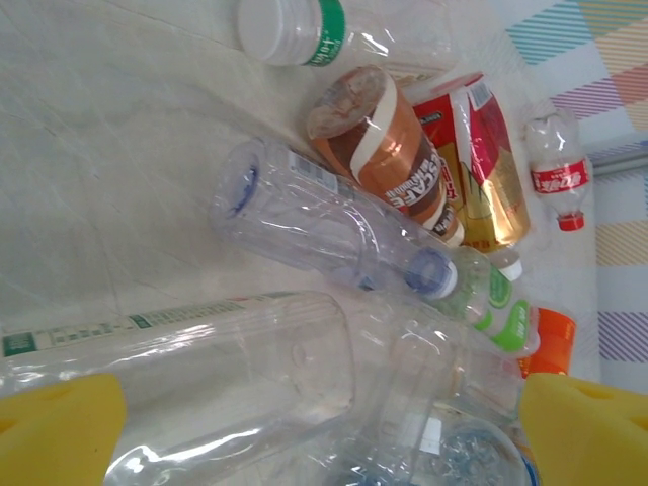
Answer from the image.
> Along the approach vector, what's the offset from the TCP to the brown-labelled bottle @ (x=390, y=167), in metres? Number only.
0.161
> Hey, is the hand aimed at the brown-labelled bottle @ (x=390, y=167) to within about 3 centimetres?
No
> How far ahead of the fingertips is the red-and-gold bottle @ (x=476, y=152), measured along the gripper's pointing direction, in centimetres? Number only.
22.9
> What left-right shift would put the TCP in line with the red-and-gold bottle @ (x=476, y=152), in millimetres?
right 119
